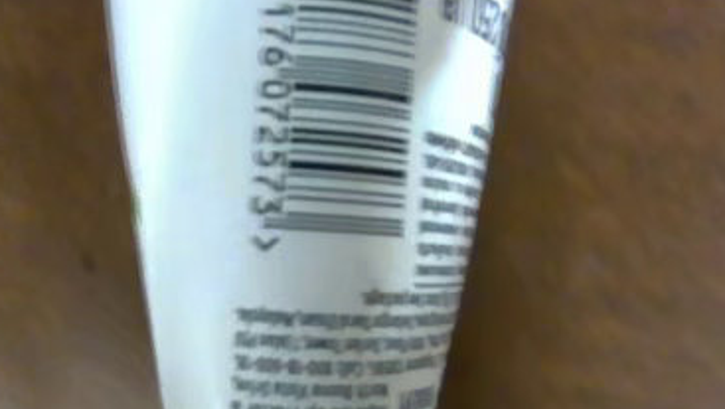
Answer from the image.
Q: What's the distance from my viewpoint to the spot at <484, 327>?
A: The estimated depth of the spot at <484, 327> from the camera is 0.10 m.
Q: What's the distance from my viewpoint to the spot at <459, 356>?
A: The estimated depth of the spot at <459, 356> from the camera is 0.10 m.
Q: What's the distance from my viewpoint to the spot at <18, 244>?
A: The estimated depth of the spot at <18, 244> from the camera is 0.13 m.
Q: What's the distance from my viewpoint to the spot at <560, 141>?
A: The estimated depth of the spot at <560, 141> from the camera is 0.10 m.
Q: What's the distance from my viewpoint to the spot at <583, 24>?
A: The estimated depth of the spot at <583, 24> from the camera is 0.10 m.
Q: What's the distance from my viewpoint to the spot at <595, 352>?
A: The estimated depth of the spot at <595, 352> from the camera is 0.10 m.
